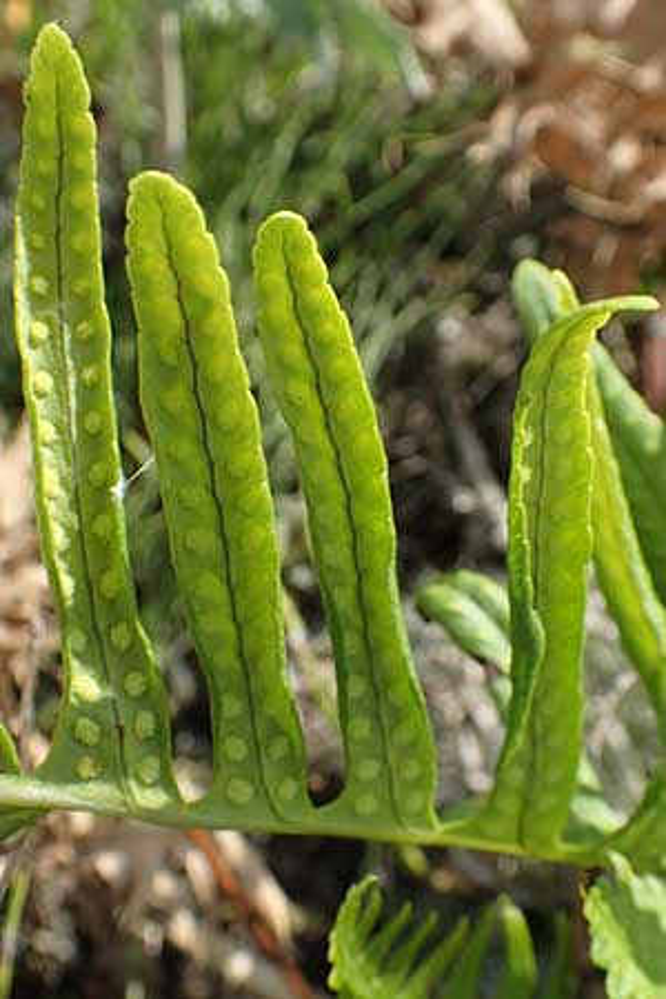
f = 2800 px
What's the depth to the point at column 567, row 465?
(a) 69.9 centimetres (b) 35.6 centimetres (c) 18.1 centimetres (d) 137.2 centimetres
c
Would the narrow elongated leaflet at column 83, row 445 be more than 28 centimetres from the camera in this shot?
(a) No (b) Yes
a
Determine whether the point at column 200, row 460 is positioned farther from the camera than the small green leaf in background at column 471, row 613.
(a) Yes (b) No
b
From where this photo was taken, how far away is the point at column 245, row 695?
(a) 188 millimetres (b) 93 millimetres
a
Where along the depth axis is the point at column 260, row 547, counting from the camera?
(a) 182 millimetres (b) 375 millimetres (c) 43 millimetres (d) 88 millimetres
a
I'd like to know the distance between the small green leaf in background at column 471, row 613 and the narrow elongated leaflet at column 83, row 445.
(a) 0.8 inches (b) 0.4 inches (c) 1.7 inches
c
